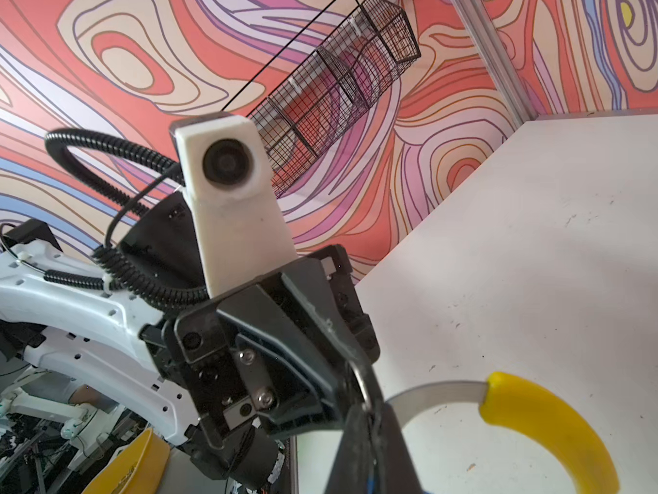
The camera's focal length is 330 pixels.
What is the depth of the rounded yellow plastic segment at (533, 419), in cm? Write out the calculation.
Real size ≈ 5.6 cm
Edges: (487, 380), (618, 490)
Size in the image = √((618 − 487)² + (490 − 380)²) = 171 px
Distance from the camera = focal length × real size / size in the image = 330 × 5.6 / 171 = 10.8 cm
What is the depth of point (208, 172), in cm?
14.1
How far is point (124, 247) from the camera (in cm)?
20.2
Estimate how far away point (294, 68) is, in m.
0.633
